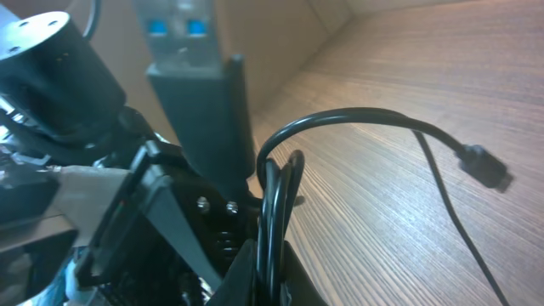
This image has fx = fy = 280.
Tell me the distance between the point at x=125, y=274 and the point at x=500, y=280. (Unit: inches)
13.8 inches

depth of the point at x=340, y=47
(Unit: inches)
34.7 inches

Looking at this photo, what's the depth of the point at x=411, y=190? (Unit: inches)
16.1 inches

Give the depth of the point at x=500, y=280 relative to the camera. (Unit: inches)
11.1 inches

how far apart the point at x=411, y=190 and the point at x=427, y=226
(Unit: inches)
2.4 inches

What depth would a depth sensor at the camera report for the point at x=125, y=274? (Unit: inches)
6.1 inches

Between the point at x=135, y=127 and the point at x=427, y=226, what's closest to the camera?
The point at x=135, y=127

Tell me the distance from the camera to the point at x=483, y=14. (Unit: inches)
21.5 inches

